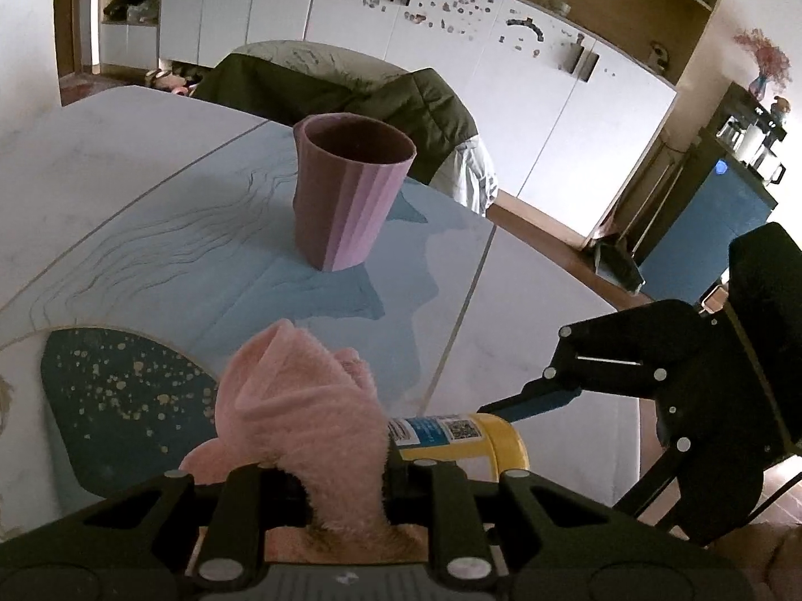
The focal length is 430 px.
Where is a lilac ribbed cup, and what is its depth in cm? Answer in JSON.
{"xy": [338, 201], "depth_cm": 26.5}
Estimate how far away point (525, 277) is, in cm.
38.3
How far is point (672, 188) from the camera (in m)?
1.553
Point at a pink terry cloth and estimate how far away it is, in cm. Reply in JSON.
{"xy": [300, 410], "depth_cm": 11.5}
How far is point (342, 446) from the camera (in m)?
0.108
